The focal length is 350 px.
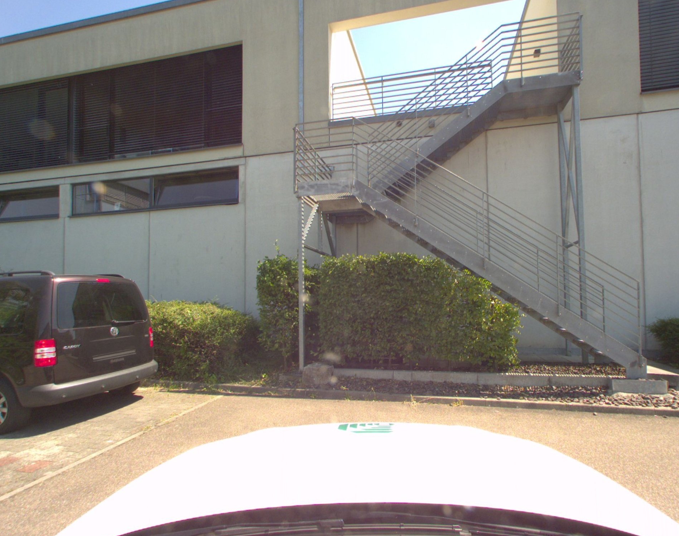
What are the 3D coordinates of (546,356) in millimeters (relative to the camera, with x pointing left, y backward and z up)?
(-3921, -6254, -1652)

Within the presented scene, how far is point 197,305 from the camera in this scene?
7.41m

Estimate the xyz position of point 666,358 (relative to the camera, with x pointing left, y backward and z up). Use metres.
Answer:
(-6.02, -5.93, -1.64)

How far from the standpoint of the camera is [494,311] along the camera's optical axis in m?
5.18

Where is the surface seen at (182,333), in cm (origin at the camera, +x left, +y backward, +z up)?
(275, -630, -114)

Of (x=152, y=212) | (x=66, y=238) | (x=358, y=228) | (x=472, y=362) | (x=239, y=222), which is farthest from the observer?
(x=66, y=238)

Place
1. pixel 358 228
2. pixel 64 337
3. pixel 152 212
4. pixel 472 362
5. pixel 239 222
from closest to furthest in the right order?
pixel 64 337, pixel 472 362, pixel 358 228, pixel 239 222, pixel 152 212

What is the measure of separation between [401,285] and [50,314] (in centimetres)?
451

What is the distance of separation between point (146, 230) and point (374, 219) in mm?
6243

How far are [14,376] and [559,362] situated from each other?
7698 millimetres

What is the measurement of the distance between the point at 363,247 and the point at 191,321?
395cm

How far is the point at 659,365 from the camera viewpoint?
18.0 feet

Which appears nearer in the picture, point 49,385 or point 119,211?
point 49,385

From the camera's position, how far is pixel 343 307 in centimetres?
576

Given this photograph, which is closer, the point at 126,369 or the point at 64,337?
the point at 64,337

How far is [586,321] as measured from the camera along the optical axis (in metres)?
5.81

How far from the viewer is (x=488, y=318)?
538 cm

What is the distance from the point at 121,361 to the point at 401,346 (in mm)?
4058

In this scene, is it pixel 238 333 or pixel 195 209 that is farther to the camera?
pixel 195 209

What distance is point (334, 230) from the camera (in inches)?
320

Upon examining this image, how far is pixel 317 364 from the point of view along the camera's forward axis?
5806 mm

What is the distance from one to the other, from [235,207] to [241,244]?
38.0 inches

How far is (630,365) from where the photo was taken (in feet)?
14.9
